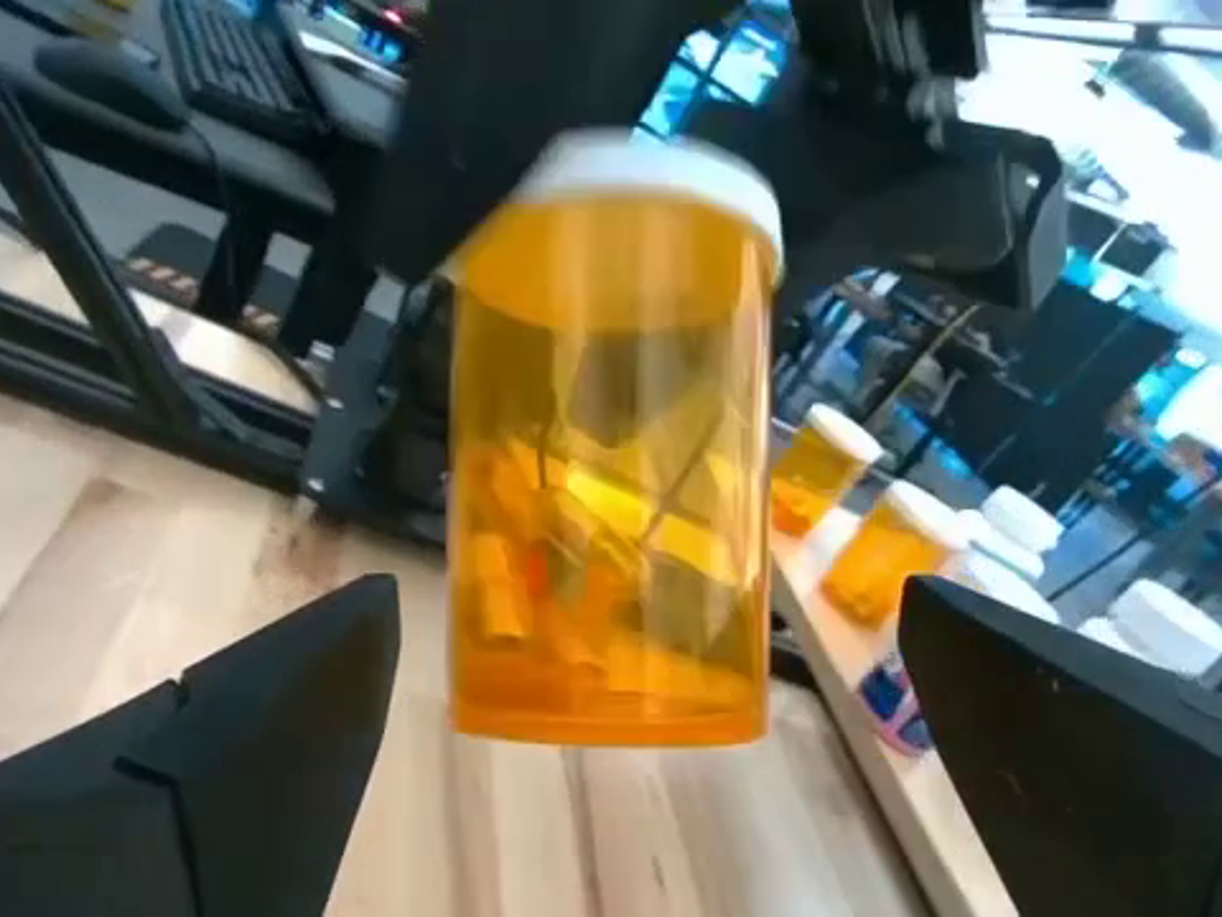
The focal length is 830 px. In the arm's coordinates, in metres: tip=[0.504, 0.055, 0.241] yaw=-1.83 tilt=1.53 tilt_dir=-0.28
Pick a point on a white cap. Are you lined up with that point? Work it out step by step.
White cap: at (1162, 625)
Going straight down, the gripper lands at: (663, 601)
Gap right in the image ≈ 0.304 m
Gap up in the image ≈ 0.228 m, after correcting for the viewing angle (in raw pixels, the point is below the landing spot)
Image right, in the arm's axes = (cos(yaw), sin(yaw)) = (cos(-1.83), sin(-1.83)) = (-0.256, -0.967)
Image up, in the arm's axes = (-sin(yaw), cos(yaw)) = (0.967, -0.256)
Move = gap right * image right + gap up * image up = 0.304 * (-0.256, -0.967) + 0.228 * (0.967, -0.256) = (0.143, -0.352) m
Target = tip + move = (0.504, 0.055) + (0.143, -0.352) = (0.647, -0.297) m
Distance to move = sqrt(0.143^2 + (-0.352)^2) = 0.380 m
Lined up (within 0.02 m)? 0.380 >= 0.02, so no
